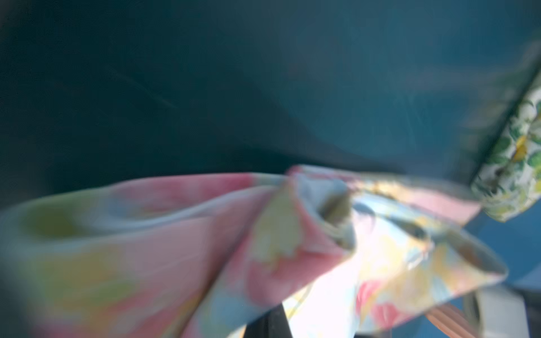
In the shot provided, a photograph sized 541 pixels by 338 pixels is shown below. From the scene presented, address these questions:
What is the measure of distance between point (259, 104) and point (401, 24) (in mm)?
76

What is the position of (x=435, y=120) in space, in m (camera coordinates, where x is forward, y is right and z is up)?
(0.131, 0.117, 0.040)

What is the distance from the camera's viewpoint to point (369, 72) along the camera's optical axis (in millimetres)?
86

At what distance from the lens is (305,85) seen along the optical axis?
74 mm

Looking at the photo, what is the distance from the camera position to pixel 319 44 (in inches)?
2.74

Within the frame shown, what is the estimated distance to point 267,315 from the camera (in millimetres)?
72

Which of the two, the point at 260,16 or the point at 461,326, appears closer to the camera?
the point at 260,16

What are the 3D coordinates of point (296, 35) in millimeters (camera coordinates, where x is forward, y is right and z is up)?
(65, 10, 47)

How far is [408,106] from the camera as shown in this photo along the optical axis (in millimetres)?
110

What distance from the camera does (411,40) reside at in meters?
0.091

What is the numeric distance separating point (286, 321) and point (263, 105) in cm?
7.5

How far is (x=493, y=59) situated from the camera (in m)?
0.141

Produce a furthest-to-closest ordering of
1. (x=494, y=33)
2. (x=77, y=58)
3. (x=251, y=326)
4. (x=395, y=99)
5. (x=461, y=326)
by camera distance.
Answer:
(x=461, y=326) → (x=494, y=33) → (x=395, y=99) → (x=251, y=326) → (x=77, y=58)

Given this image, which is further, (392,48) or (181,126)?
(392,48)

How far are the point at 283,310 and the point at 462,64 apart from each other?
0.176 m

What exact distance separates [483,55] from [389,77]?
0.103 metres

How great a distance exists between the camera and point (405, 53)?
3.64 inches
